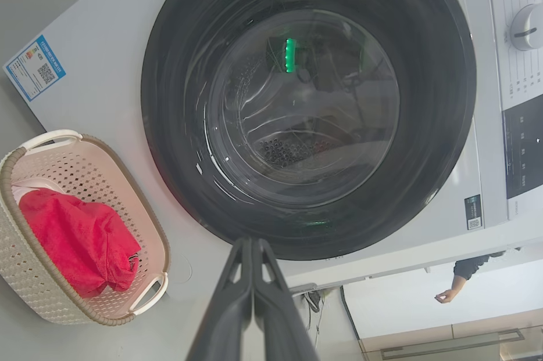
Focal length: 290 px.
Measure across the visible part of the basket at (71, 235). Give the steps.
Physical size ≈ 19.4 cm
Endpoints: (6, 280), (139, 190)
Apparent size = sqrt((139 - 6)^2 + (280 - 190)^2) = 161 px
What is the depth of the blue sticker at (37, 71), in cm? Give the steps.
Physical size ≈ 5.8 cm
Endpoints: (22, 51), (49, 86)
Apparent size = sqrt((49 - 22)^2 + (86 - 51)^2) = 44 px
Depth = focal length * physical size / apparent size = 290 * 5.8 / 44 = 38.2 cm
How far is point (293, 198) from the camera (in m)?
0.440
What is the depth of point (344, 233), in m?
0.420
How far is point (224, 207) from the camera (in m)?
0.420
